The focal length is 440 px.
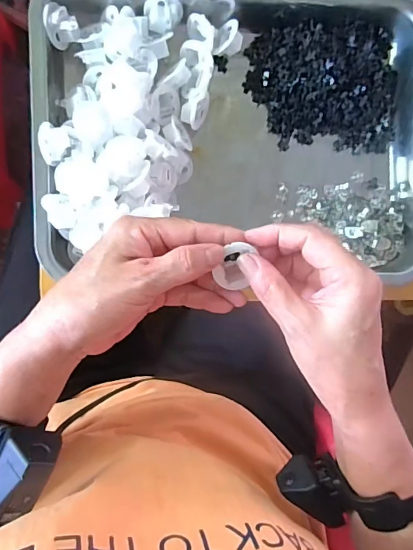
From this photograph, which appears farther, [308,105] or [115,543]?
[308,105]

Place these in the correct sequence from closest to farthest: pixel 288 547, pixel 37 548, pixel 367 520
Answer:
pixel 37 548 → pixel 288 547 → pixel 367 520

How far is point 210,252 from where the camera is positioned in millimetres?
292

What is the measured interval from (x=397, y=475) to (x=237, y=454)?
0.127 meters

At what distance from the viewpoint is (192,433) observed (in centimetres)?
37.9

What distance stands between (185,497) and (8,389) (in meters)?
0.140

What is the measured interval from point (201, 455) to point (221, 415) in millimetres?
66

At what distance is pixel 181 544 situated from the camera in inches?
9.95

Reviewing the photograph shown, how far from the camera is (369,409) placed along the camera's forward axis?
0.288m

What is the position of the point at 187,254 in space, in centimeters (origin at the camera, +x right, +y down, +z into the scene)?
(-1.2, -1.2, 28.0)

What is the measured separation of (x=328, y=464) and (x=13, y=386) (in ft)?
0.862

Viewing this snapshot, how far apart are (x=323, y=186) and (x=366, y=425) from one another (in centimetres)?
25.3

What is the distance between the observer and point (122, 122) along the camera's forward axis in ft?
1.300

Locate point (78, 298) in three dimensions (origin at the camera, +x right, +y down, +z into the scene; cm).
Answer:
(-7.9, 1.5, 26.7)

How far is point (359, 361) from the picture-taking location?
27.8 centimetres

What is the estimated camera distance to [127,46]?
0.402 meters

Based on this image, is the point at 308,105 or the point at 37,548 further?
the point at 308,105

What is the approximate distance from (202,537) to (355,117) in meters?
0.402

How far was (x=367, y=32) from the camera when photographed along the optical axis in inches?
17.99

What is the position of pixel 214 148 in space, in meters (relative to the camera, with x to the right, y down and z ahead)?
(0.008, -0.123, 0.442)

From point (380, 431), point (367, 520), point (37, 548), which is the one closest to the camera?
point (37, 548)

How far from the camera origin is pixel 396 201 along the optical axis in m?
0.459

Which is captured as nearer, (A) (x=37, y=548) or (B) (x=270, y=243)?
(A) (x=37, y=548)
